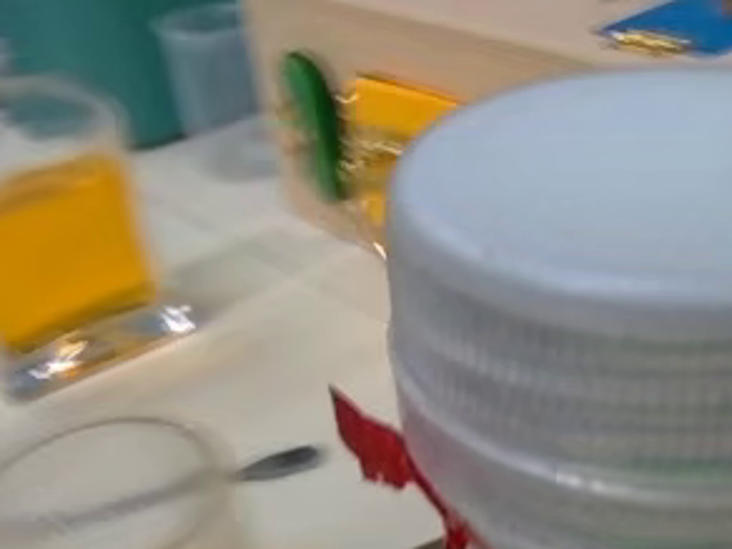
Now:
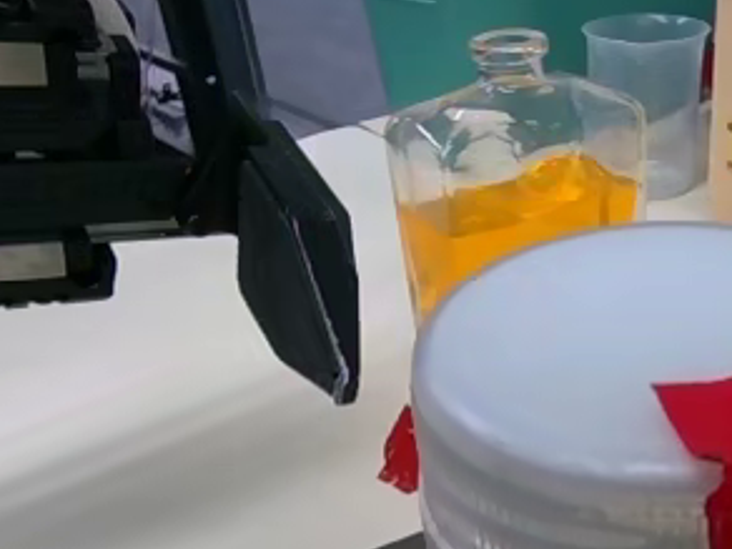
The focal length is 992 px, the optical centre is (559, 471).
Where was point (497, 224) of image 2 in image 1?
out of view
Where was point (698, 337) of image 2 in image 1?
moved
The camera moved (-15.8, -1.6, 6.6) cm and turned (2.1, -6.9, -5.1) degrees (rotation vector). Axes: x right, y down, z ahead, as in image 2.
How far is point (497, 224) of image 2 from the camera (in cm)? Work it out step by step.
Match in image 1: out of view, so can't triangulate
Depth ≈ 36.3 cm
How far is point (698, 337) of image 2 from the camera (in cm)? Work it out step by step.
Match in image 1: it moved, so can't triangulate
Depth ≈ 6.3 cm
